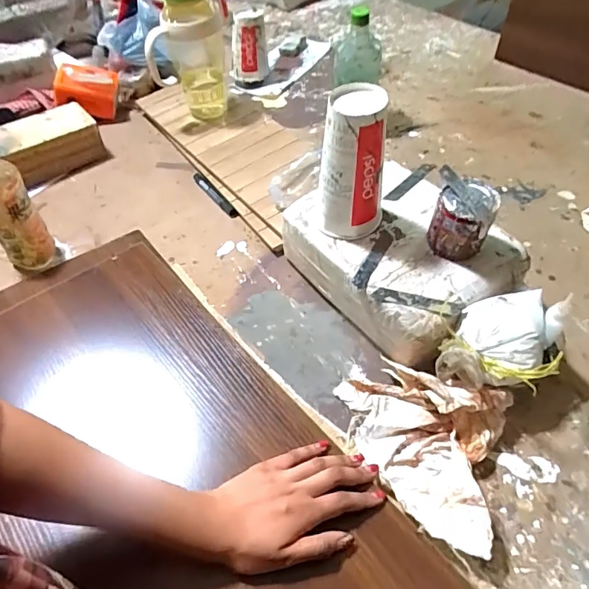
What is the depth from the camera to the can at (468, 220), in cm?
53.6
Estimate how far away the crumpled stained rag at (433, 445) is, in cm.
49.4
